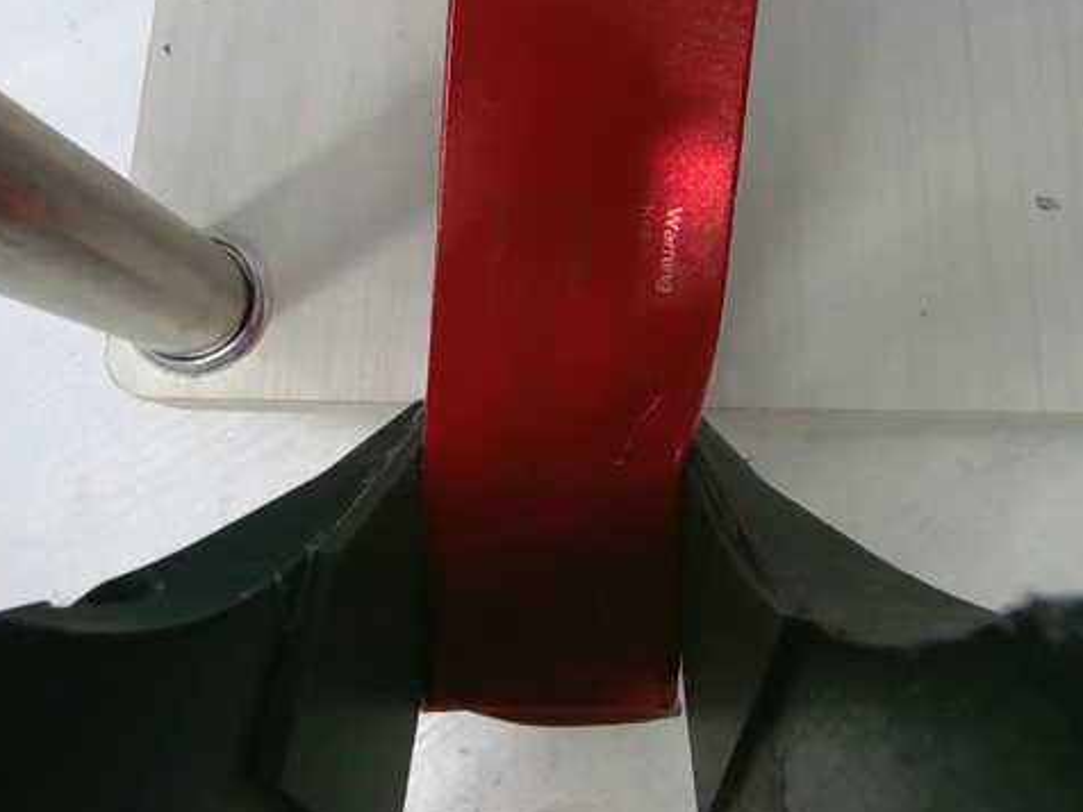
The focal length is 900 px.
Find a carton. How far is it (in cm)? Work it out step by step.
Location: (604, 226)
Endpoints: (438, 234), (729, 252)
Span in pixels = √((729 − 438)² + (252 − 234)²) = 292 px
Actual span ≈ 3.8 cm
Distance = focal length × actual span ÷ span in pixels = 900 × 3.8 ÷ 292 = 11.7 cm
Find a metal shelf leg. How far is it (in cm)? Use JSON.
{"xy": [23, 214], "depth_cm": 12.0}
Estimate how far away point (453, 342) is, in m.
0.119
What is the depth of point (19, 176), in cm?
11.6
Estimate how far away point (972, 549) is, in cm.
22.8
